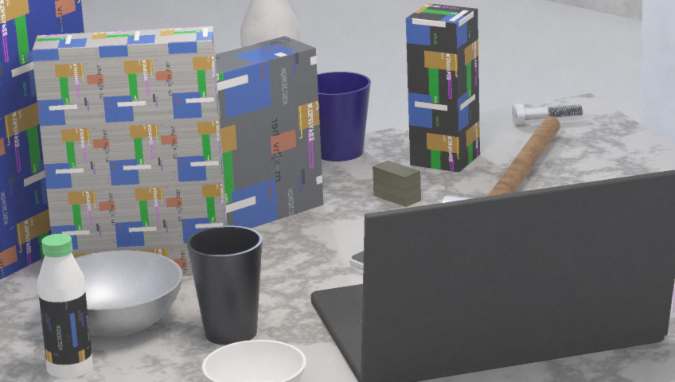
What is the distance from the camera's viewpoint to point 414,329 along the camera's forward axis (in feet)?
6.44

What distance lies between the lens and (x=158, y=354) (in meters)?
2.08

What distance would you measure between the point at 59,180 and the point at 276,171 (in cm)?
29.1

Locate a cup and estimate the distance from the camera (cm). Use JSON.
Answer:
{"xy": [342, 114], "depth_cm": 254.2}

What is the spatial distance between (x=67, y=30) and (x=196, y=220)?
27.0cm

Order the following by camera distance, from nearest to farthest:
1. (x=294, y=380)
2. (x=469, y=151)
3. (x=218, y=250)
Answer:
(x=294, y=380)
(x=218, y=250)
(x=469, y=151)

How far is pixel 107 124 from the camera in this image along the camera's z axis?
219.2 cm

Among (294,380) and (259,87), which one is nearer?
(294,380)

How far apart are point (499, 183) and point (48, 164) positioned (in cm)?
56.0

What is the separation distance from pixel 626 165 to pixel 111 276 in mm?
707

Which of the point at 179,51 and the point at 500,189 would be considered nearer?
the point at 179,51

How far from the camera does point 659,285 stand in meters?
2.02

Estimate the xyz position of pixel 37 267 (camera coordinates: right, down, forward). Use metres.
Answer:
(-0.349, 0.089, 2.303)

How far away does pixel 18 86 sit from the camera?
2.24 meters

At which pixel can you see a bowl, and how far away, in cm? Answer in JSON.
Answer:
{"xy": [127, 287], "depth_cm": 220.0}

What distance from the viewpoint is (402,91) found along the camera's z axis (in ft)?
17.41

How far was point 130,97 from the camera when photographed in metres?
2.18

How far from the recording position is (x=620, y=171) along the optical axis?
8.211 feet

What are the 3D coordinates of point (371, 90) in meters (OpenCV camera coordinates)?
(0.091, -0.271, 5.329)
